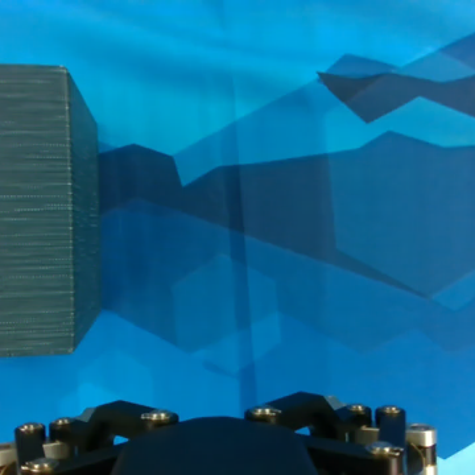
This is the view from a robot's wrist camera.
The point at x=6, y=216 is 14.4cm above the work surface.
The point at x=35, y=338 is 14.3cm above the work surface.
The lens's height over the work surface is 43.7cm.
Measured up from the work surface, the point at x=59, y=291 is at 14.1cm.
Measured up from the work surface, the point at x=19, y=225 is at 14.3cm.
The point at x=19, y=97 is 14.3cm above the work surface.
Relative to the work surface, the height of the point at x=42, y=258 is 14.2cm.
